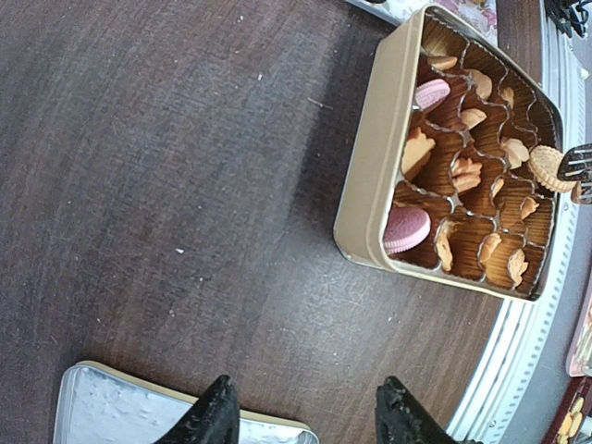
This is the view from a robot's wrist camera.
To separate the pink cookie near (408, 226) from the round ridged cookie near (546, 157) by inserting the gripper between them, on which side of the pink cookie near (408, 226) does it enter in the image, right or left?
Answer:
right
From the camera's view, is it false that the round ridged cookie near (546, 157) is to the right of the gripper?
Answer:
no
